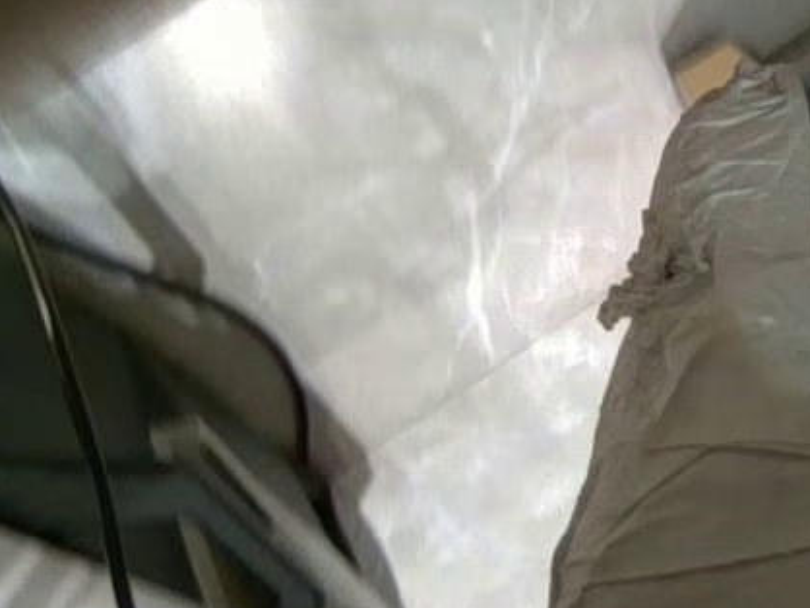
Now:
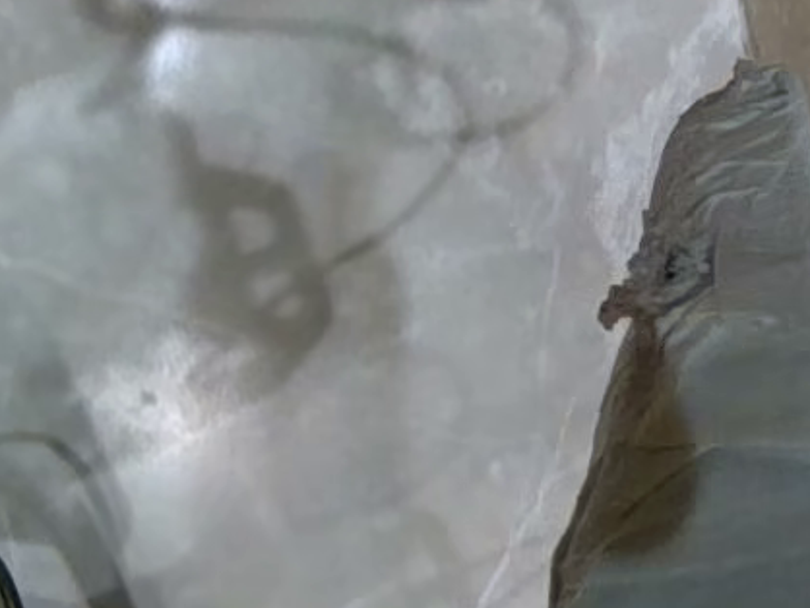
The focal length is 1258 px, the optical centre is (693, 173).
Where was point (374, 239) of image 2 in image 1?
out of view
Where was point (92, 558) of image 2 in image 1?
[103, 160]
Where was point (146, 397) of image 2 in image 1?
out of view
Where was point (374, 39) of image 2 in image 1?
out of view
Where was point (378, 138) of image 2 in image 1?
out of view
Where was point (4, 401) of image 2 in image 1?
out of view
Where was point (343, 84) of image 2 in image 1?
out of view
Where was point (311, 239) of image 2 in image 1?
out of view
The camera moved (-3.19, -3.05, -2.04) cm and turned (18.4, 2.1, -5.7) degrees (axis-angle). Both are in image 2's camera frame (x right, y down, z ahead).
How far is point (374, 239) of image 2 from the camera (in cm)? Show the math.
In image 1: out of view, so can't triangulate
Estimated depth ≈ 62.2 cm
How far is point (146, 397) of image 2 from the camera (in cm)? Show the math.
In image 1: out of view, so can't triangulate
Estimated depth ≈ 60.3 cm
